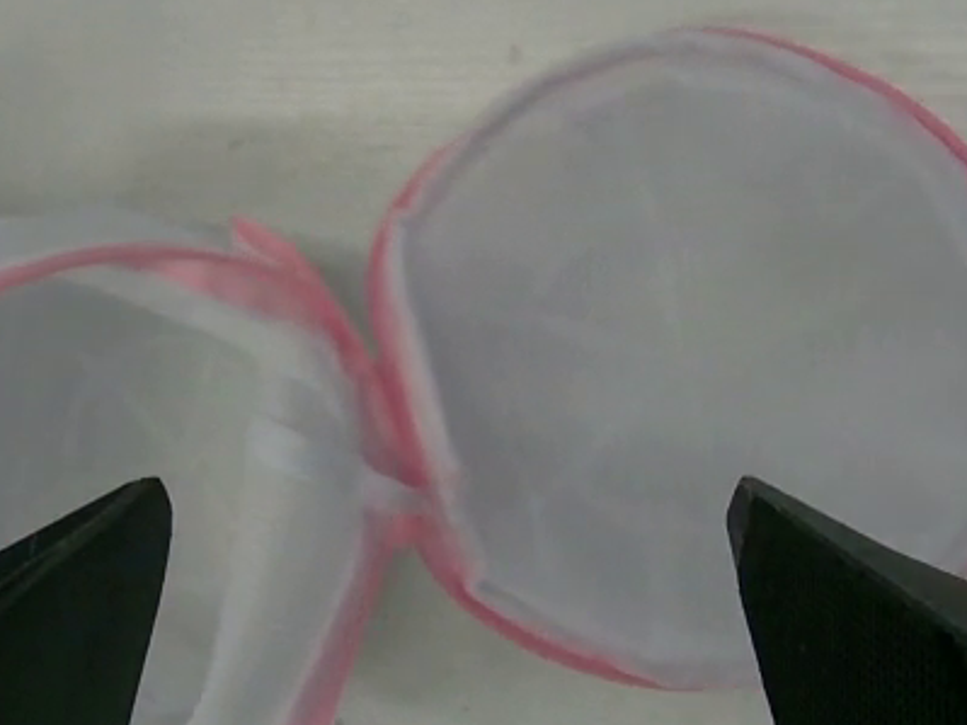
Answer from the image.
<question>If the image were flipped top to bottom before planning, on which side, right or left, would the lid appear?</question>
<answer>Right</answer>
<question>If a hook dragged the lid horizontally until it lined up with the picture's centre, would it move right or left?</question>
<answer>Left</answer>
<question>Where would you grab the bag at 71,461, its right or left side, to pull it out toward the nearest side edge of the image?</question>
<answer>Left</answer>
